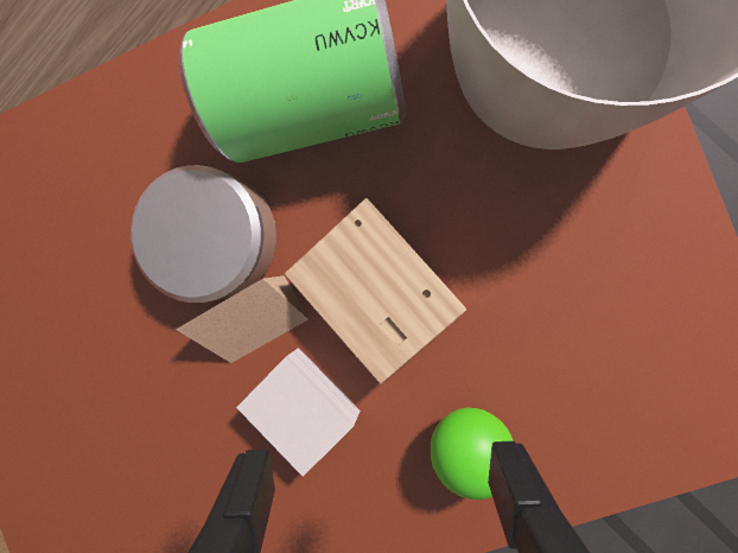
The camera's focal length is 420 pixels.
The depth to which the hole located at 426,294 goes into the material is 0.4 cm.
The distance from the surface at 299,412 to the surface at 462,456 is 10.0 cm.
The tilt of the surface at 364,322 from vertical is 90 deg.
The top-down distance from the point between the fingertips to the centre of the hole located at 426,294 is 4.3 cm.
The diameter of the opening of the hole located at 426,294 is 0.5 cm.
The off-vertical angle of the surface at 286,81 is 64 deg.
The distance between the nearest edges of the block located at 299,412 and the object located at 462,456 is 4.8 cm.
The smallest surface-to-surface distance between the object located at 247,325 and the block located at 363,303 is 1.1 cm.
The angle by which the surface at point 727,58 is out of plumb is 3 deg.
